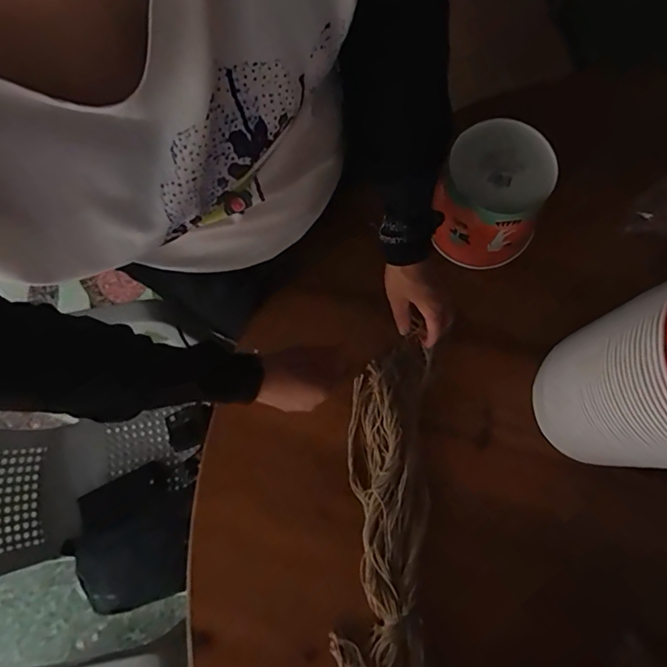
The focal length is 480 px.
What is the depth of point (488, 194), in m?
0.56
